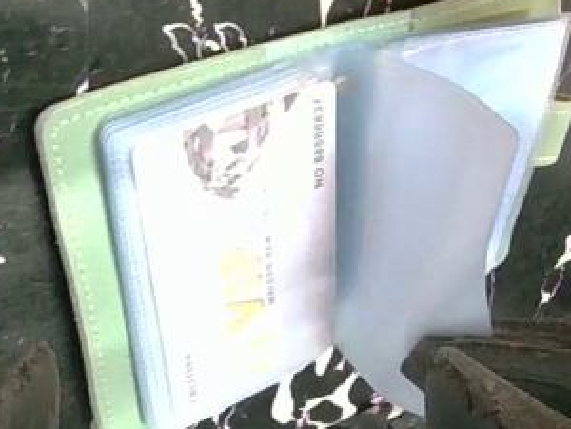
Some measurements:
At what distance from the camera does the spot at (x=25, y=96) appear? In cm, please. 16.7 centimetres.
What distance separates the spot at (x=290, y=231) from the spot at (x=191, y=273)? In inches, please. 1.1 inches.
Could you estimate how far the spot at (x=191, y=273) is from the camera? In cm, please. 20.2 centimetres.
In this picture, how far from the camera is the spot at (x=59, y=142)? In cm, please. 17.0 centimetres.
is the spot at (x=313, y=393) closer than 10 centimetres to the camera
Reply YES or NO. NO.
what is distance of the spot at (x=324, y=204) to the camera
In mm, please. 217 millimetres.
